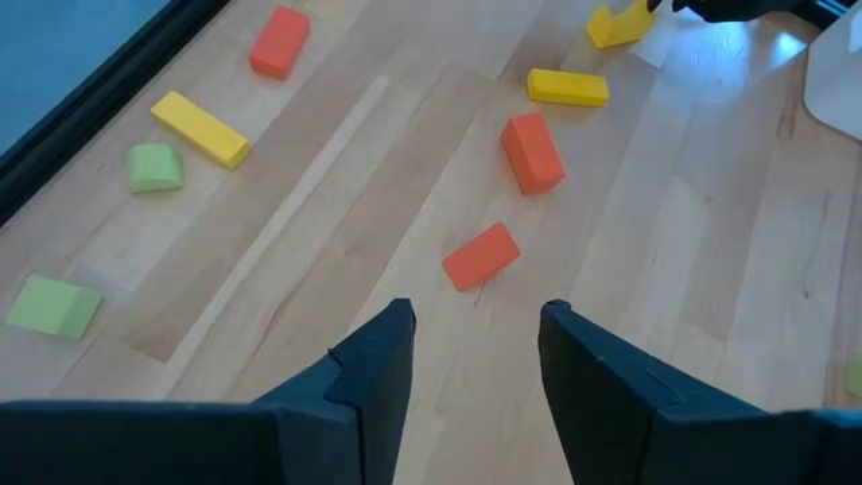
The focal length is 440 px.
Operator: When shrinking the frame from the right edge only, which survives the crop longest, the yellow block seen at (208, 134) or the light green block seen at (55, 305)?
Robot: the light green block
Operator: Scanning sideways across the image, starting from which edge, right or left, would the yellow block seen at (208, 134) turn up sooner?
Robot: left
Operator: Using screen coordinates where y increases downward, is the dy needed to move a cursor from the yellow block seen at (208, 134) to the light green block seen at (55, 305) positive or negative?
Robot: positive
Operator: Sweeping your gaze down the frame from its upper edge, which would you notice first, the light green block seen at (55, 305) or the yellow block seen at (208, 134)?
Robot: the yellow block
